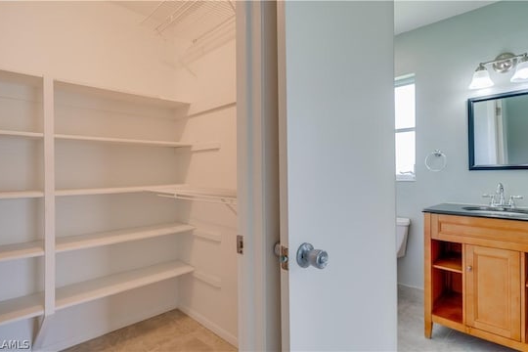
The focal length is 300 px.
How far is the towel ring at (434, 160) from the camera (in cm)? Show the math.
Opposite edges: (424, 160), (447, 160)
Physical span ≈ 20.2 cm
Apparent span = 447 - 424 = 23 px
Distance = focal length * physical span / apparent span = 300 * 20.2 / 23 = 263.5 cm
